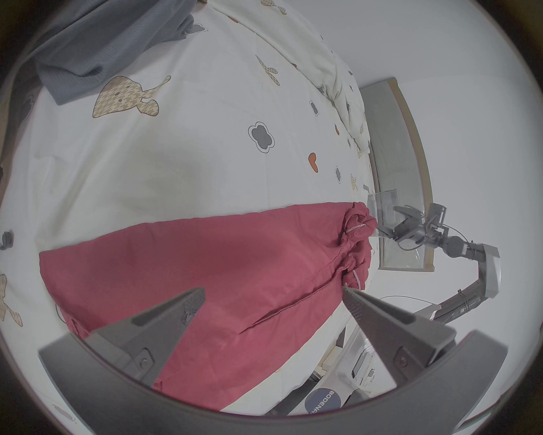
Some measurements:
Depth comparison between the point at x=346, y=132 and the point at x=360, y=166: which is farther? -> The point at x=360, y=166
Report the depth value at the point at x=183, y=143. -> ~4.7 in
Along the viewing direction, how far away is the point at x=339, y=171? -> ~15.6 in
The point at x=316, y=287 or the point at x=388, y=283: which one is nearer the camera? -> The point at x=316, y=287
